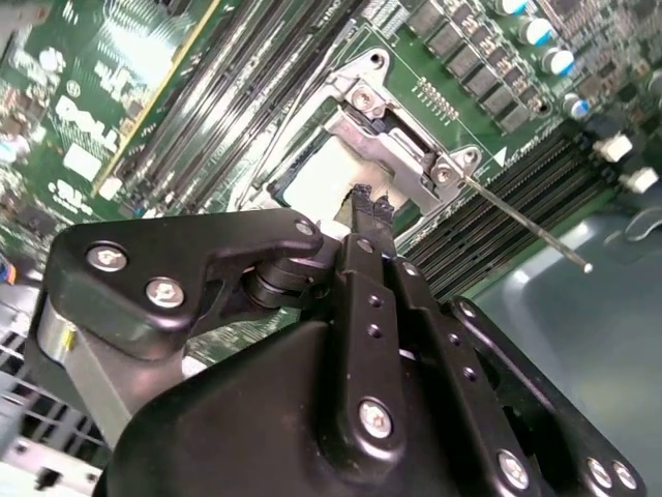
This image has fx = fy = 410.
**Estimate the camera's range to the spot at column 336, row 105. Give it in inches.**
It's about 6.4 in away.

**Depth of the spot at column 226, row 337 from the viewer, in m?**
It's about 0.236 m away.

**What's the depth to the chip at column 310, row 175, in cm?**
17.1 cm, roughly.

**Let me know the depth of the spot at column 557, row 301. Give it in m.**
Roughly 0.179 m from the viewpoint.

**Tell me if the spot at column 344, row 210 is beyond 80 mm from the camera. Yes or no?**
yes

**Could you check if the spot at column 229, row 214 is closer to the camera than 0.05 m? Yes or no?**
no

